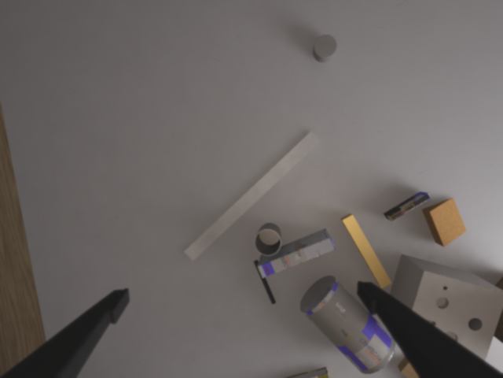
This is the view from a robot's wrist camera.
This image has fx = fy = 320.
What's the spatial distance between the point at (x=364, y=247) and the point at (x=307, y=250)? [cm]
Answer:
About 9.3 centimetres.
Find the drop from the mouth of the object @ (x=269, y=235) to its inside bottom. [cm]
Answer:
About 5.4 centimetres.
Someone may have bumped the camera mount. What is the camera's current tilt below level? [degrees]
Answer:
About 83 deg.
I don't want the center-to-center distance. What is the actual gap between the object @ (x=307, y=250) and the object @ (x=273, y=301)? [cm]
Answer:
About 0.7 centimetres.
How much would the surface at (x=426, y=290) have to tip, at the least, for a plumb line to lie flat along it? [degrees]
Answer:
About 90 deg.
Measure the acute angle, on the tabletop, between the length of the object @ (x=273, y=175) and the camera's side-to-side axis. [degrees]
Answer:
About 43 deg.
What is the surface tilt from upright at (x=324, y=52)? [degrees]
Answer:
About 89 deg.
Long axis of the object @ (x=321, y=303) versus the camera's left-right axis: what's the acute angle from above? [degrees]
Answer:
About 45 deg.
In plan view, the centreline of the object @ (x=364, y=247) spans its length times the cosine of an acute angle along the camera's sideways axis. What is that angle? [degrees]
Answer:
About 60 deg.
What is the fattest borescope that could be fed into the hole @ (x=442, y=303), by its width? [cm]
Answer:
About 1.5 centimetres.
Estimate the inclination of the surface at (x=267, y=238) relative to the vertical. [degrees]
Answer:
About 89 deg.
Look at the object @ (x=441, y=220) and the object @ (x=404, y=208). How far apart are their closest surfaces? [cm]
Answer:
About 1.4 centimetres.
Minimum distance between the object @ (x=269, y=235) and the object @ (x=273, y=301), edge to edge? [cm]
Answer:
About 2.6 centimetres.
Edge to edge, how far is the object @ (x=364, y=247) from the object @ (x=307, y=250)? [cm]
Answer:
About 2.6 centimetres.
